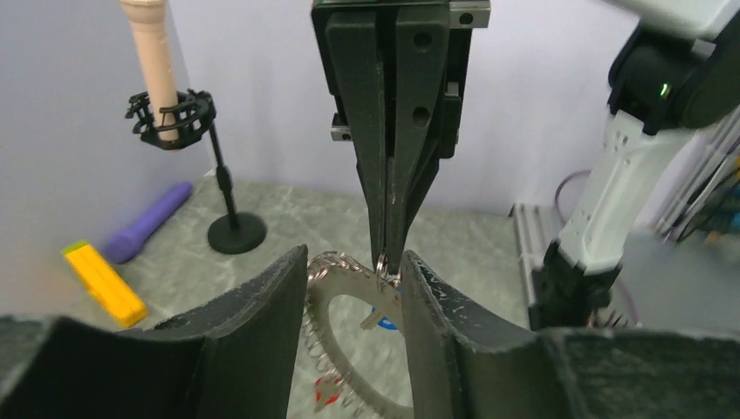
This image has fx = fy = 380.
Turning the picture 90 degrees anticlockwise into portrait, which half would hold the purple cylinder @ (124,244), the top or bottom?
Bottom
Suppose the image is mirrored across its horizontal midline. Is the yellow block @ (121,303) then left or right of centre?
Left
